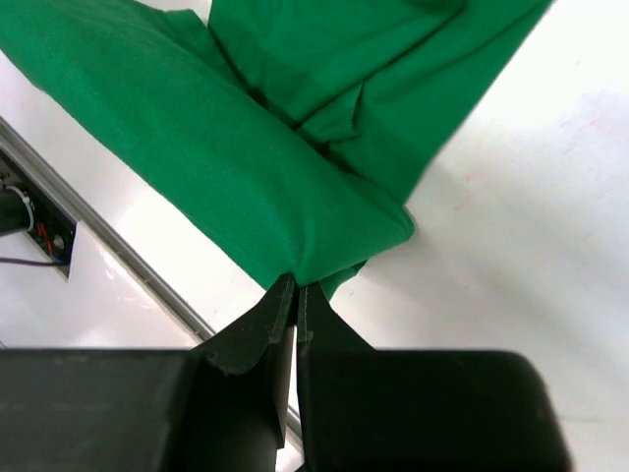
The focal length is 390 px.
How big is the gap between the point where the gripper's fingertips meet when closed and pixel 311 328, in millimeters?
59

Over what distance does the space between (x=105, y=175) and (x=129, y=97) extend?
31.7 cm

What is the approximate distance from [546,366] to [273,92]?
0.931 feet

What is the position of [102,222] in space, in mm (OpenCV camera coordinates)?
(-272, -25, 489)

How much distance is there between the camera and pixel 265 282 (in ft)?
0.525

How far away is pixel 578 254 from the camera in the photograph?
0.236 metres

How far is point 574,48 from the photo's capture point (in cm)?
20.8

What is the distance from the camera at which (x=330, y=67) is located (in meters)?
0.269

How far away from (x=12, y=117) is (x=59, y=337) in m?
0.364

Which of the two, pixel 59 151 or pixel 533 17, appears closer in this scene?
pixel 533 17

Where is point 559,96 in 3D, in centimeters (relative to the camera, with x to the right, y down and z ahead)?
(14.0, -8.3, 21.7)

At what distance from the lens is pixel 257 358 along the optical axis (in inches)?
2.76

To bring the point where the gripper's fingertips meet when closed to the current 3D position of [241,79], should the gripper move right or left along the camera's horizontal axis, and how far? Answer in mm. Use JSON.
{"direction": "left", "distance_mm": 54}

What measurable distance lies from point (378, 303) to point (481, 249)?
0.093 metres

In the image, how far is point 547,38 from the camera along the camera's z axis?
0.212 metres

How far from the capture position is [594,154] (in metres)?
0.217

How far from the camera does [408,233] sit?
275 mm

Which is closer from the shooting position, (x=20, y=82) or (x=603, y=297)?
(x=603, y=297)

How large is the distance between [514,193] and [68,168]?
510mm

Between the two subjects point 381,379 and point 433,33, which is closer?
point 381,379

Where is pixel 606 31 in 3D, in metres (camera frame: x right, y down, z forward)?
(0.153, -0.110, 0.200)

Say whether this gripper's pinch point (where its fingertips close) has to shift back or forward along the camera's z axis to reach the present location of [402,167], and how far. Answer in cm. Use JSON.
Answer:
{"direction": "forward", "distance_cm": 12.2}

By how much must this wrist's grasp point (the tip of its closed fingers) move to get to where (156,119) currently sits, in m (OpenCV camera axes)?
(-0.068, -0.074, 0.030)

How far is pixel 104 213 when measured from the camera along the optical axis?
48.0cm

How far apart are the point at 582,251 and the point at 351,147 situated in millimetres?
165

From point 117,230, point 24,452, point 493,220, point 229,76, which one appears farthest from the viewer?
point 117,230

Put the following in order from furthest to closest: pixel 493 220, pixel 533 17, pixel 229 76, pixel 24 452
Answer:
1. pixel 229 76
2. pixel 493 220
3. pixel 533 17
4. pixel 24 452
